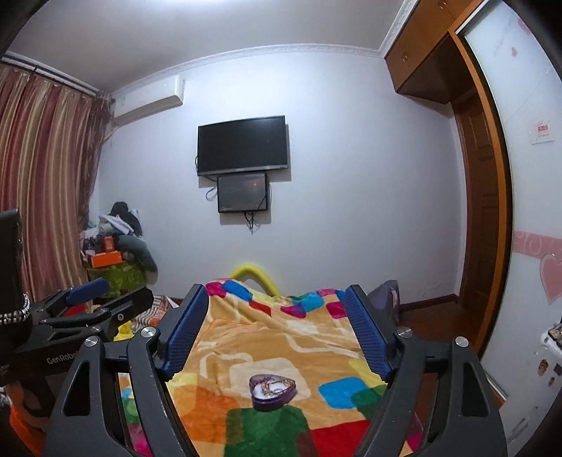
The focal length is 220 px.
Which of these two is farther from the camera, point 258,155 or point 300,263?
point 300,263

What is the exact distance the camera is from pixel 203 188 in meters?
1.702

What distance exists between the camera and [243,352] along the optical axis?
1.709 feet

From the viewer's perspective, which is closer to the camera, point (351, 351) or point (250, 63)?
point (351, 351)

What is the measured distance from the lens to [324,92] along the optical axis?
1.534 meters

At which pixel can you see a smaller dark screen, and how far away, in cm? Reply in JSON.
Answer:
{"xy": [242, 193], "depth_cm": 160.1}

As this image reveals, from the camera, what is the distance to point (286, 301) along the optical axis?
1.055 metres

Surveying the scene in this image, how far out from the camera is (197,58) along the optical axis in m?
1.568

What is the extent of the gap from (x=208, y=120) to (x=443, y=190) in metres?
2.206

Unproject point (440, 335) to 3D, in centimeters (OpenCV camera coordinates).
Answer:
(130.0, 79.9, 117.0)

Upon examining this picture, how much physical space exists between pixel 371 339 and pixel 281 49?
7.457ft

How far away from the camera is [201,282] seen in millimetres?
1784

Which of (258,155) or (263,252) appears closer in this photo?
(258,155)

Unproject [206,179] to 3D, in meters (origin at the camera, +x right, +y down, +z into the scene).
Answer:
(-0.556, -0.439, 1.692)

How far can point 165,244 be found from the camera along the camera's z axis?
1.779m

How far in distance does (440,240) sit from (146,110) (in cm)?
306.9

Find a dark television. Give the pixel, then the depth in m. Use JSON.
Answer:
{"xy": [242, 144], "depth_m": 1.564}

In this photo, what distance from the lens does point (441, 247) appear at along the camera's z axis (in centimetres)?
157.5

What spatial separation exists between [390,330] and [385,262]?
1.783m
